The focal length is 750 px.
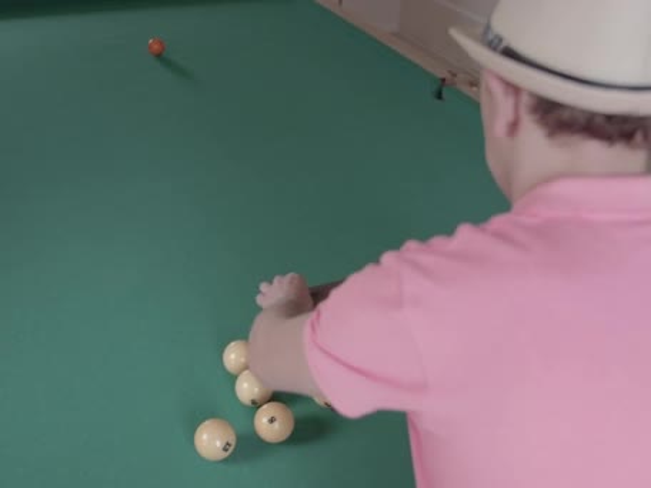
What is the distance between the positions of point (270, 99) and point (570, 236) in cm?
183

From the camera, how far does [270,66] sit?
8.73 ft

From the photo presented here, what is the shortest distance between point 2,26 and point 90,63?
0.52 meters

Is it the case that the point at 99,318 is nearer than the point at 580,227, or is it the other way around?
the point at 580,227

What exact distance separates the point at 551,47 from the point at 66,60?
2.19 m

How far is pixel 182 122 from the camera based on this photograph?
232 centimetres

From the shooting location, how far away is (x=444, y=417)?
78 centimetres

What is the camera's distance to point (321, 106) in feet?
8.06

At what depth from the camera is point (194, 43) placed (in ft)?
9.26

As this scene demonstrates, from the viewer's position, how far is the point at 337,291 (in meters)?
0.80

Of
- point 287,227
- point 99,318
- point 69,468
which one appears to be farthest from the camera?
point 287,227

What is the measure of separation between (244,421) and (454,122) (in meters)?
1.34

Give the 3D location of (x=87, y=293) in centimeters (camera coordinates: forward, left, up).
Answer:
(162, 52, -11)

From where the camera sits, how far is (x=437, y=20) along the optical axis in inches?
186

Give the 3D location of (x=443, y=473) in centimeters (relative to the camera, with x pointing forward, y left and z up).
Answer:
(87, -14, -27)

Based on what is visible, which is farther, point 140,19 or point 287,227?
point 140,19

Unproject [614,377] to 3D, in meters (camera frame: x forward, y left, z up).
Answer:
(0.73, -0.28, -0.13)

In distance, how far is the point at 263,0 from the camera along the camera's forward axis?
3276 mm

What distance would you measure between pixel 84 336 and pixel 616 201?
3.56ft

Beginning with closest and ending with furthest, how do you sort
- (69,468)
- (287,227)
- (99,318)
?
1. (69,468)
2. (99,318)
3. (287,227)

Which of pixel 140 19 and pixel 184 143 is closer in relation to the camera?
pixel 184 143

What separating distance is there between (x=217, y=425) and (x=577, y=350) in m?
0.72

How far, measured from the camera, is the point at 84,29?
2917 mm
